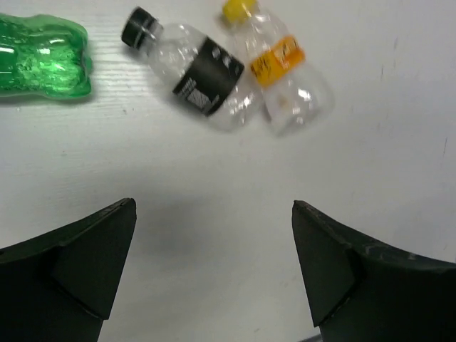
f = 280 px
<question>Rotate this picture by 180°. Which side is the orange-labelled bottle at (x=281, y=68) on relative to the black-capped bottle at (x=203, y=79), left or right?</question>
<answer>Left.</answer>
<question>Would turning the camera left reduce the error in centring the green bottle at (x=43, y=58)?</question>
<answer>Yes.</answer>
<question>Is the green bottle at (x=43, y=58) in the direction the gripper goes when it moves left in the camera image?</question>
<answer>Yes.</answer>
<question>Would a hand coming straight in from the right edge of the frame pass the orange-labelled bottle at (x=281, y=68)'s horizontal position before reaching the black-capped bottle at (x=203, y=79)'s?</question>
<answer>Yes.</answer>
